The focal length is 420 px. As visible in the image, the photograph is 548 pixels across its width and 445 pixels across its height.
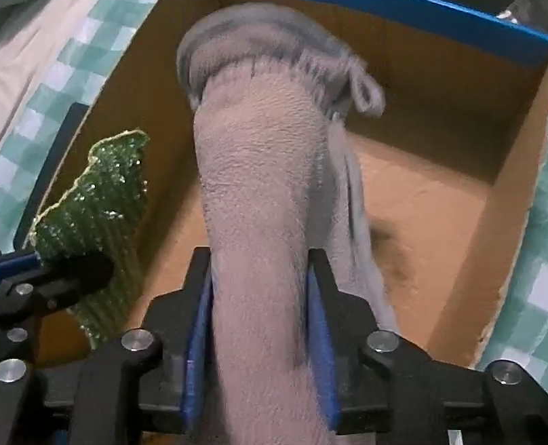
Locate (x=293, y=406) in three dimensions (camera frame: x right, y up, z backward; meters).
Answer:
(0.005, -0.046, -0.098)

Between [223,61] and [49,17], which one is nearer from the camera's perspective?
[223,61]

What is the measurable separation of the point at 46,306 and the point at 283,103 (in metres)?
0.114

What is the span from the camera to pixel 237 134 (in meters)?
0.113

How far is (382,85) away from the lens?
28.6cm

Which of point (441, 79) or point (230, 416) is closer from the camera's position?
point (230, 416)

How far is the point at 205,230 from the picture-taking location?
0.309 metres

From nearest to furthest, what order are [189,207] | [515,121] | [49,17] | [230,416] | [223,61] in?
[230,416] → [223,61] → [515,121] → [189,207] → [49,17]

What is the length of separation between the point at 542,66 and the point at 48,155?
0.406 meters

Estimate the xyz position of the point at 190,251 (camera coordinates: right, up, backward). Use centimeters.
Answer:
(-6.2, -2.2, -30.9)

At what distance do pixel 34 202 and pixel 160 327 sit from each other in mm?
341

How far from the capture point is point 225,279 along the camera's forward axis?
0.104 metres

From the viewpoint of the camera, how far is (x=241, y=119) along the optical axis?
11.5 cm

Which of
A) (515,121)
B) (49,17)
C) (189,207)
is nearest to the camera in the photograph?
(515,121)

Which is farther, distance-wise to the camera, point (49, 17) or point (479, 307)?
point (49, 17)

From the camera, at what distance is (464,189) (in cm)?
25.9

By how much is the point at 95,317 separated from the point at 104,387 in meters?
0.133

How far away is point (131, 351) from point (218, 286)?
3.3cm

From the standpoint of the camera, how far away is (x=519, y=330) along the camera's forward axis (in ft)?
0.772

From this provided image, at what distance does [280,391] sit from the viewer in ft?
0.320

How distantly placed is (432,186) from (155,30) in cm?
20.7

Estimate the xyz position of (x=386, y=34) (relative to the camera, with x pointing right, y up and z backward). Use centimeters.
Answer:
(6.7, 10.6, -21.9)

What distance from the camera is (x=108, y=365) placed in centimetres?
7.2
